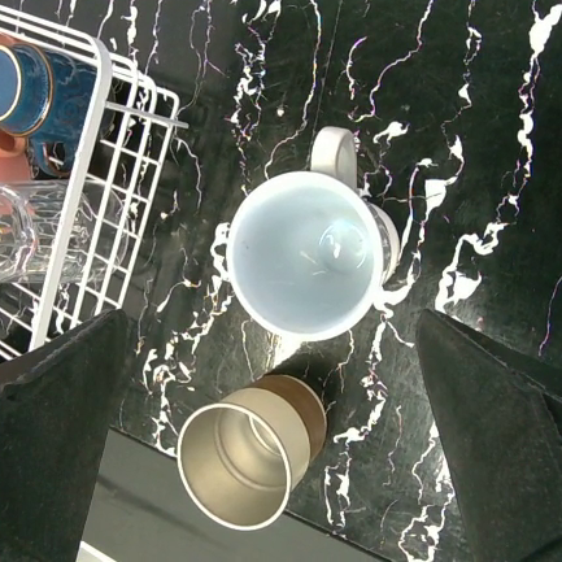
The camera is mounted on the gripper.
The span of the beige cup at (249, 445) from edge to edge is 7 centimeters.
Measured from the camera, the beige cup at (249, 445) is 37 centimeters away.
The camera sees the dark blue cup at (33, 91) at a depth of 33 centimeters.
